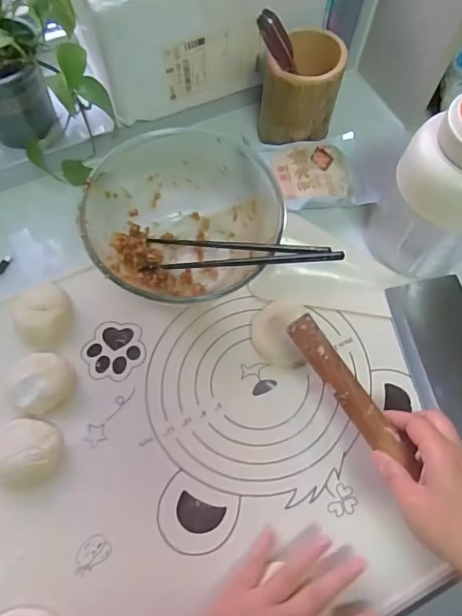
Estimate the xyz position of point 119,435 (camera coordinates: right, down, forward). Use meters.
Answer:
(-0.113, 0.130, 0.463)

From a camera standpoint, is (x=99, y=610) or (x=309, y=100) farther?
(x=309, y=100)

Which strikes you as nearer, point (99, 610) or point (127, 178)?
point (99, 610)

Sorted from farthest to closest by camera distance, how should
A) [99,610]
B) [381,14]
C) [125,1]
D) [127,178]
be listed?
[381,14] → [127,178] → [125,1] → [99,610]

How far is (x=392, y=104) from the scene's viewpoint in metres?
0.64

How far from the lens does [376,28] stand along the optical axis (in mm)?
616

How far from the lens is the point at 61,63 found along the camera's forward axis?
45.4 cm

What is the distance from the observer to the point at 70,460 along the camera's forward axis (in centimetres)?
45.0

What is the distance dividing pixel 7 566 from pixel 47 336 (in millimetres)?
220

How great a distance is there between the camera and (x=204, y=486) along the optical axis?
44.6 cm

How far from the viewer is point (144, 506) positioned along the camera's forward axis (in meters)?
0.44

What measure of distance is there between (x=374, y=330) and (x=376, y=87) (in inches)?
14.42

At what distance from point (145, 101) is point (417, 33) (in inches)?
13.67

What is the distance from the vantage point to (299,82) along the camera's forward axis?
1.686 ft

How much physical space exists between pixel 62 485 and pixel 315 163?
457 millimetres

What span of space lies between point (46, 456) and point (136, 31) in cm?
43.7

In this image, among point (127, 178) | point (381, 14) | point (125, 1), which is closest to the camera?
point (125, 1)

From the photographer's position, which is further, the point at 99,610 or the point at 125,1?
the point at 125,1

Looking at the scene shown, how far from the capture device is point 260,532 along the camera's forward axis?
42.9 centimetres

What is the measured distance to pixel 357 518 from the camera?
0.44 m

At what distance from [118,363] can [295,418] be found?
19.6 centimetres

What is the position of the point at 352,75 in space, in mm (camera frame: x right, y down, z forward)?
(174, -333, 665)

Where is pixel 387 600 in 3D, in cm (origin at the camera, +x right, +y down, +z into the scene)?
(13.8, 25.7, 40.2)
